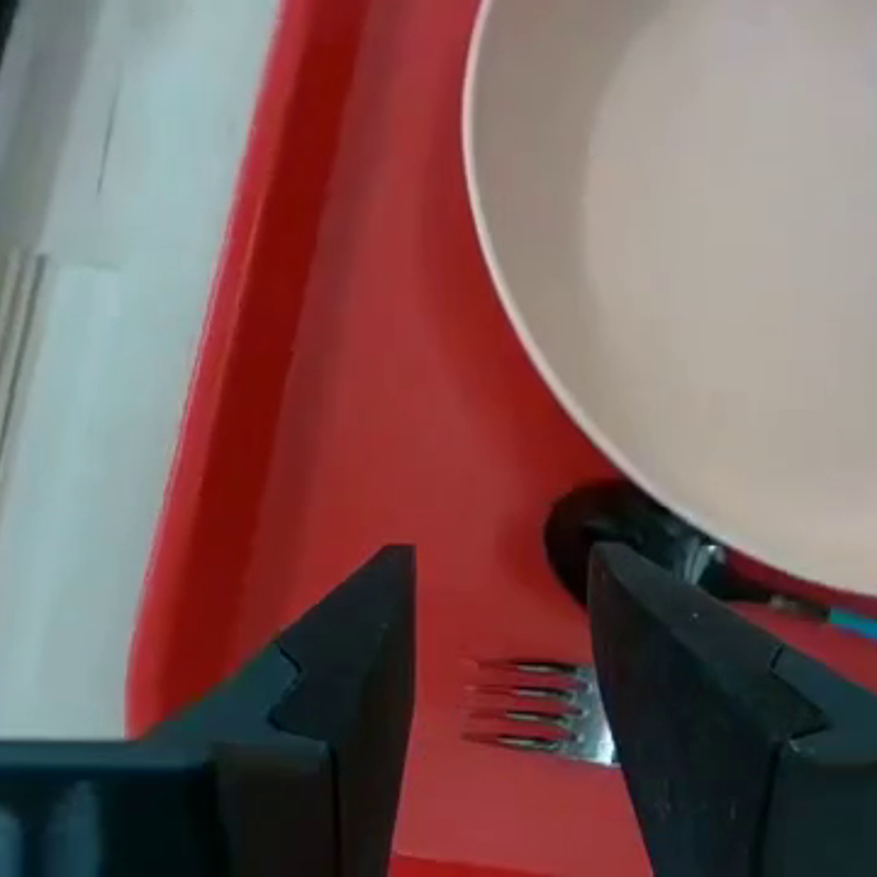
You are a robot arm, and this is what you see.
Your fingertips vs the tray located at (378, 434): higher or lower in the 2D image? lower
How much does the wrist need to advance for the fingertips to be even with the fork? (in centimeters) 8.5
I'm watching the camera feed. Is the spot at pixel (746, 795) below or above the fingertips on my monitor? below
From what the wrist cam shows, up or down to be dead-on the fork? down
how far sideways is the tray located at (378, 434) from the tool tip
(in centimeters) left by 2.9
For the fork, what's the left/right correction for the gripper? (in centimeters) right by 1.6
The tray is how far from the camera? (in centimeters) 22.9
